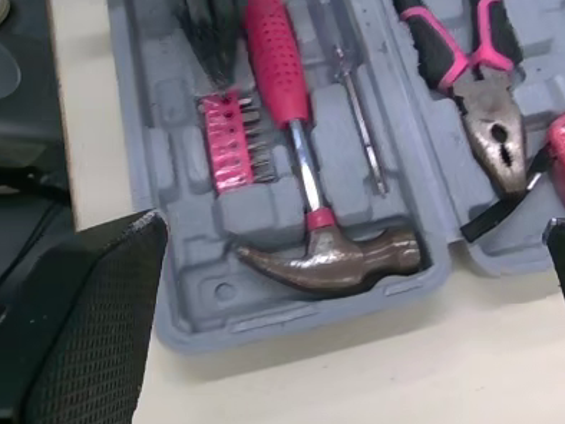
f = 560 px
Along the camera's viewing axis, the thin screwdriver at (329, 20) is 10 inches out.
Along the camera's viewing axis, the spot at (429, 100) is 10 inches out.
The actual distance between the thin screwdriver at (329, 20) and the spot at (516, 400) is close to 7 inches.
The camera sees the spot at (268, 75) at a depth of 10 inches.
